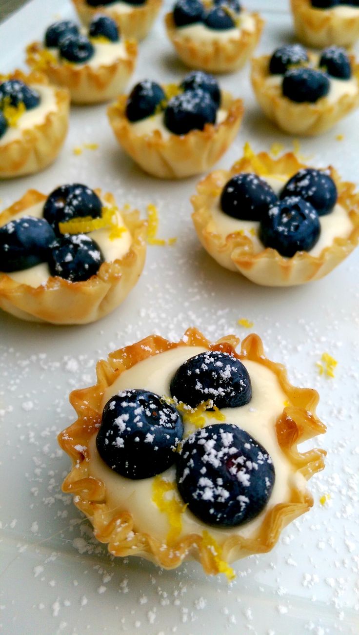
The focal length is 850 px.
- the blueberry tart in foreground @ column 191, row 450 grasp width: 43 millimetres
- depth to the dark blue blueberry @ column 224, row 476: 140 millimetres
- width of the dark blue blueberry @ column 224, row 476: 17 millimetres
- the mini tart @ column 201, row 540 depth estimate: 140 millimetres
